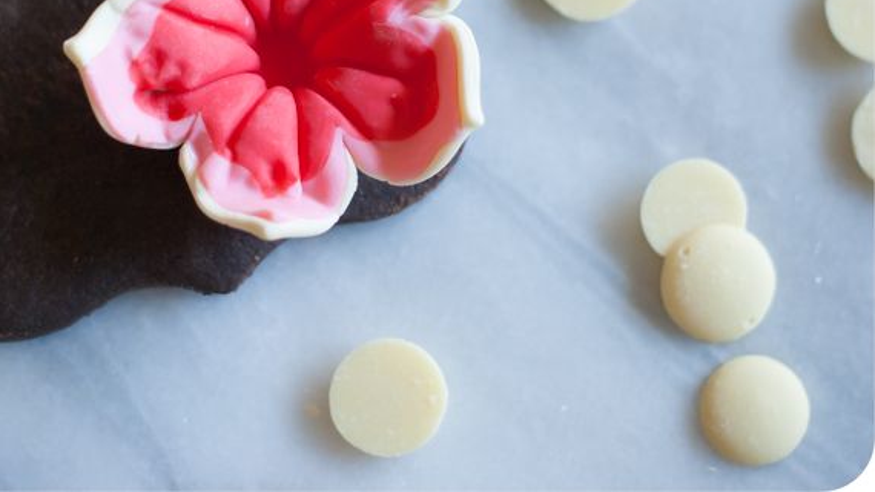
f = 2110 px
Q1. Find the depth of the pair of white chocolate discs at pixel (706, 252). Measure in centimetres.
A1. 39.4 cm

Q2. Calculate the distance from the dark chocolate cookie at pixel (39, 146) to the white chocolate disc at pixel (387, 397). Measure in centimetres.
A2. 7.9 cm

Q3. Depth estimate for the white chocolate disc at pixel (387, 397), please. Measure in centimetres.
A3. 39.0 cm

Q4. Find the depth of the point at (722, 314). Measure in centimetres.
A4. 39.3 cm

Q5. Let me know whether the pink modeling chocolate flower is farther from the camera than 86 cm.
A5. No

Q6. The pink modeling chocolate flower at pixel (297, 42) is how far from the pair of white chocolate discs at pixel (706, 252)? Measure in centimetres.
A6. 8.9 cm

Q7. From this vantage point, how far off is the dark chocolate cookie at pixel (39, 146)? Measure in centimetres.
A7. 38.8 cm

